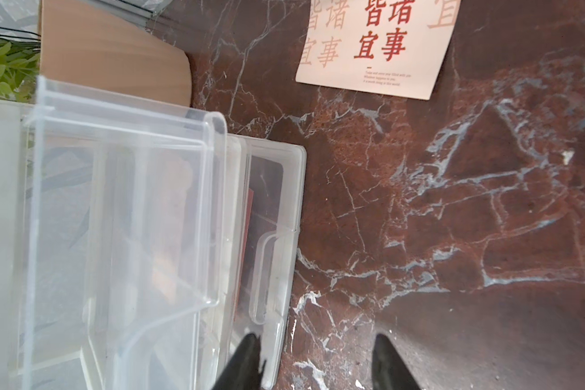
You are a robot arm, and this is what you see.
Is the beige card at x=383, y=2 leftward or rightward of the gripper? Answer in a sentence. The beige card at x=383, y=2 lies to the gripper's right.
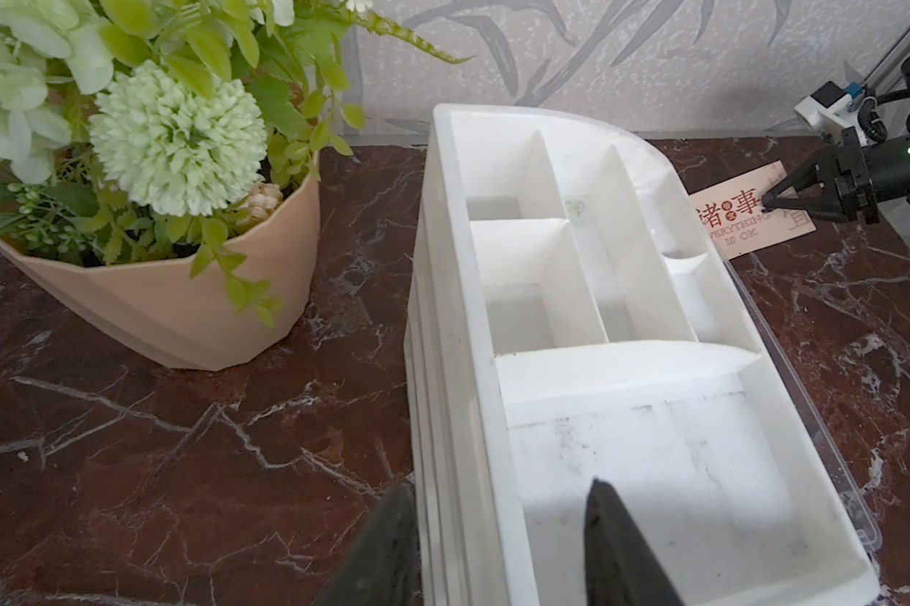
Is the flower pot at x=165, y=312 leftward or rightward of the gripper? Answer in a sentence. The flower pot at x=165, y=312 lies to the gripper's left.
